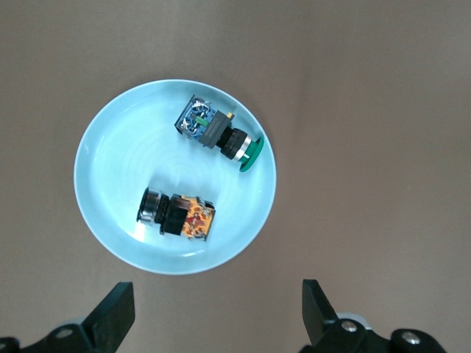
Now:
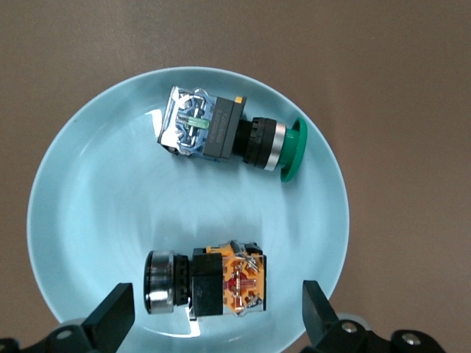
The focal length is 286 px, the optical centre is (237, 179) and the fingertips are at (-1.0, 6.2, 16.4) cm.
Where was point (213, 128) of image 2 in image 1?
[209, 127]
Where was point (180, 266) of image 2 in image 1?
[163, 200]
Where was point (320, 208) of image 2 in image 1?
[257, 194]
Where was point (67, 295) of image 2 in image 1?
[87, 199]
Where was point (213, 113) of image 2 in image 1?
[211, 119]
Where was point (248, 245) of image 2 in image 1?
[207, 202]
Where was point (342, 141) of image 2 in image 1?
[285, 157]
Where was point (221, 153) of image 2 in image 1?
[209, 143]
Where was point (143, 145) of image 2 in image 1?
[160, 120]
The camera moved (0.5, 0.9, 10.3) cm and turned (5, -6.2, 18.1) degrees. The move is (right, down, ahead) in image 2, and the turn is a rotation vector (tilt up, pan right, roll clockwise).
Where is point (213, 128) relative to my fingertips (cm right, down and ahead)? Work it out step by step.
In image 1: (209, 127)
Lens distortion: small
Corrected for the turn = (209, 127) rotated by (-5, 6.2, -18.1) degrees = (229, 159)
Parallax in y = 159 - 128 = 31 px
Pixels from centre = 159 - 179 = -20 px
Depth = (focal length * move down - pixels from centre * move ahead) / parallax = (286 * 0.9 - (-20) * 10.3) / 31 = (257.4 - (-206)) / 31 = 463.4 / 31 = 14.9 cm
Right of the camera = (x - centre x) * depth / focal length = (213 - 237) * 14.9 / 286 = -1.3 cm
Down from the camera = (y - centre y) * depth / focal length = (128 - 179) * 14.9 / 286 = -2.7 cm
From the fingertips = (right, down, depth) - fingertips = (-1.3, -2.7, 14.9) - (-1.0, 6.2, 16.4) = (-0.3, -8.9, -1.5) cm
If I closed now, would that point be between the fingertips? no
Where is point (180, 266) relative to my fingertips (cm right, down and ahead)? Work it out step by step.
In image 1: (163, 200)
Lens distortion: small
Corrected for the turn = (163, 200) rotated by (-5, 6.2, -18.1) degrees = (208, 241)
Parallax in x = 208 - 180 = 28 px
Pixels from centre = 208 - 237 = -29 px
Depth = (focal length * move right - pixels from centre * move ahead) / parallax = (286 * 0.5 - (-29) * 10.3) / 28 = (143 - (-298.7)) / 28 = 441.7 / 28 = 15.8 cm
Right of the camera = (x - centre x) * depth / focal length = (180 - 237) * 15.8 / 286 = -3.1 cm
Down from the camera = (y - centre y) * depth / focal length = (266 - 179) * 15.8 / 286 = 4.8 cm
From the fingertips = (right, down, depth) - fingertips = (-3.1, 4.8, 15.8) - (-1.0, 6.2, 16.4) = (-2.1, -1.4, -0.6) cm
If I closed now, would that point be between the fingertips? maybe
